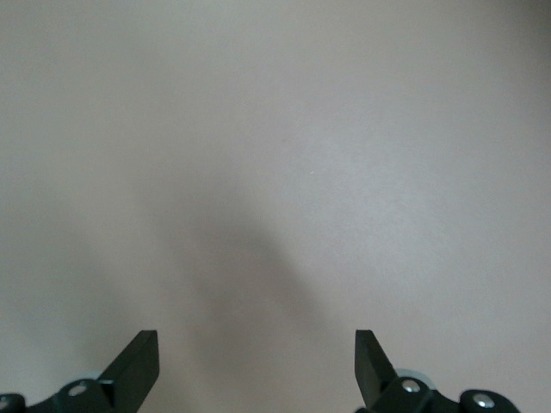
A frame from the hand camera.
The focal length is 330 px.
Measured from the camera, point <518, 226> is 34.4 cm away.
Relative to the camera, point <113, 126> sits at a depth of 38.9 cm.
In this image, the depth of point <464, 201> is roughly 34.9 cm.
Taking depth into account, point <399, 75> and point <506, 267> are 23.2 cm apart.
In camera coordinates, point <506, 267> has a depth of 34.4 cm.
